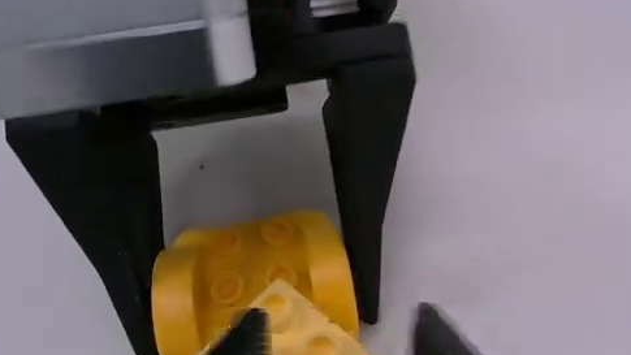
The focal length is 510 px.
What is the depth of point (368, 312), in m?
0.155
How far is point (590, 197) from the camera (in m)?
0.192
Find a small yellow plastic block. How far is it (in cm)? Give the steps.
Pixel: (214, 271)
Endpoints: (152, 311), (347, 266)
Apparent size = √((347 − 152)² + (311 − 266)²) = 200 px
Real size ≈ 5.4 cm
Depth = focal length × real size / apparent size = 510 × 5.4 / 200 = 13.8 cm
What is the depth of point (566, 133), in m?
0.212
